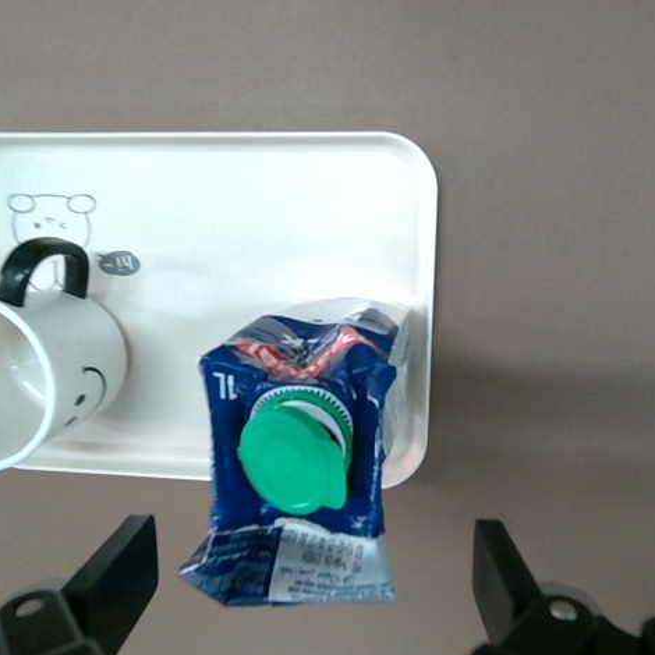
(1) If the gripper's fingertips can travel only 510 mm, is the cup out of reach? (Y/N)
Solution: N
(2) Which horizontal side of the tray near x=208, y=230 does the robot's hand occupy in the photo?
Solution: right
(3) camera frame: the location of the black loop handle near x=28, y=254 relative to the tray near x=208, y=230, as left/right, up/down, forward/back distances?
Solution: 79 mm left; 24 mm down; 59 mm back
